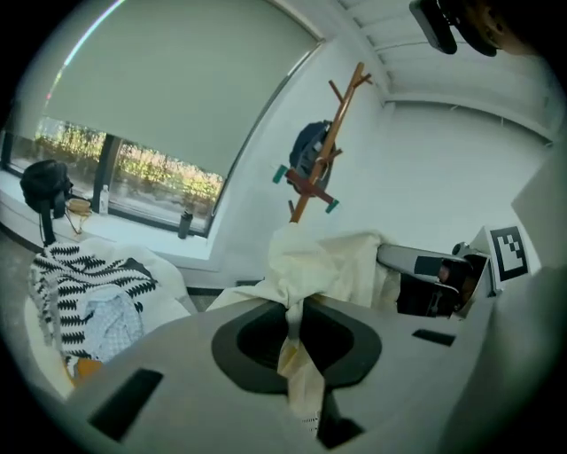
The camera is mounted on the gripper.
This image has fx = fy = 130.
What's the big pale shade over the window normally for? Blocking out sunlight.
Find out if point (182, 271) is farther than 30cm from the camera
True or false? True.
Need the farther of point (194, 183) and point (203, 235) from the camera. Point (203, 235).
How much distance lies between point (194, 183) and the wooden coat rack @ (323, 160), point to point? Round it. 93cm.
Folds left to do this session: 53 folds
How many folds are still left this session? 53 folds
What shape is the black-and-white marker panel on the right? It's roughly square.
Would you say point (384, 207) or the wooden coat rack @ (323, 160) is farther from the camera? Point (384, 207).
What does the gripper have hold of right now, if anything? It's gripping a piece of cream-colored fabric.
